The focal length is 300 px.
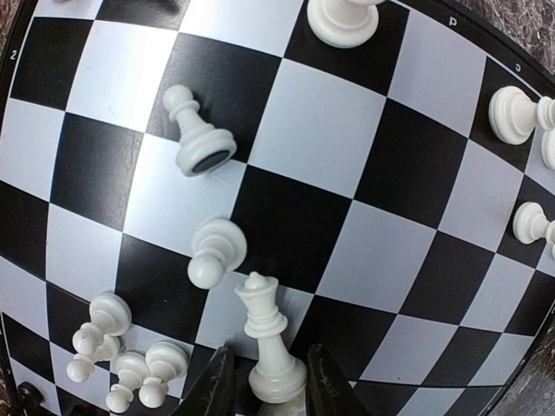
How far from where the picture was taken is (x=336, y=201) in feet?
0.273

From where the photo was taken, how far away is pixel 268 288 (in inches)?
3.13

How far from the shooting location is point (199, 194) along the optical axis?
0.083 metres

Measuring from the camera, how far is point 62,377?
101 mm

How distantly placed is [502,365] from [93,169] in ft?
0.635

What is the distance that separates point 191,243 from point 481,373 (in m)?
0.143

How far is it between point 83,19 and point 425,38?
10.9cm

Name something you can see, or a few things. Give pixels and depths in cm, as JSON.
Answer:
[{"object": "white queen", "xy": [267, 338], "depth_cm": 8.1}, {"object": "toppled white pawn", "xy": [201, 139], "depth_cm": 6.6}, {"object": "squares", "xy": [312, 130], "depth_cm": 7.9}]

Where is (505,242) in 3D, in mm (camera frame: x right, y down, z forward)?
(88, 13, 87)

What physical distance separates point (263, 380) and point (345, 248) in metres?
0.048

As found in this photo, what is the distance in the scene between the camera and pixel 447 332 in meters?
0.094

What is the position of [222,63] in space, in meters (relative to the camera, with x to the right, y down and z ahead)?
(-0.013, -0.040, 0.075)

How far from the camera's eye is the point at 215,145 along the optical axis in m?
0.067

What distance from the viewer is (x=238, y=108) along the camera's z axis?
7.8 cm

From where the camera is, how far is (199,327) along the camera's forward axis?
92 mm
